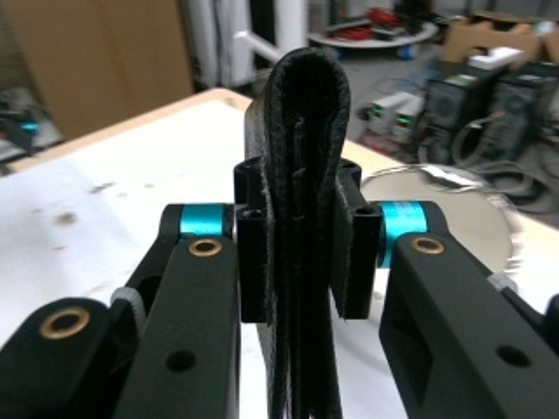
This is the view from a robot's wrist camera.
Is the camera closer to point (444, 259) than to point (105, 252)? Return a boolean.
True
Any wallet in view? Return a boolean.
True
